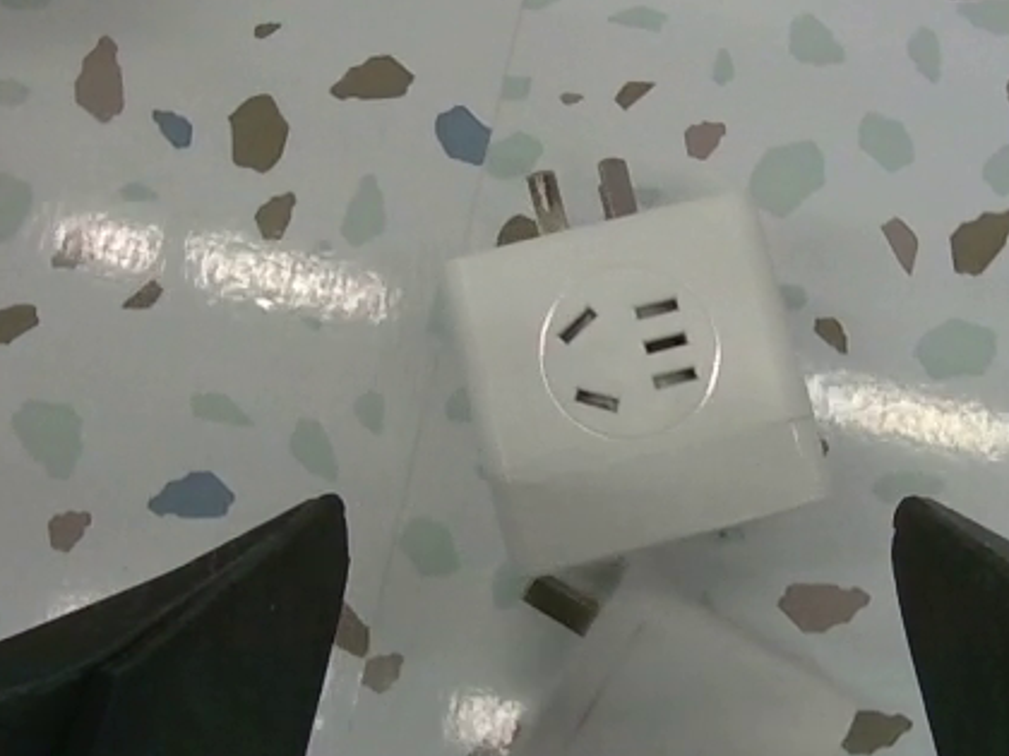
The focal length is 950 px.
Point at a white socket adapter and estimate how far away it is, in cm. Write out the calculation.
Pixel: (637, 392)
Edges: (591, 224), (673, 537)
Size in pixels = √((673 − 591)² + (537 − 224)²) = 324 px
Real size ≈ 5.7 cm
Distance from the camera = focal length × real size / size in pixels = 950 × 5.7 / 324 = 16.7 cm
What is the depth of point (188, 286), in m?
0.225
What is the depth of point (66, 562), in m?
0.220
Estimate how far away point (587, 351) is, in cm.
16.7
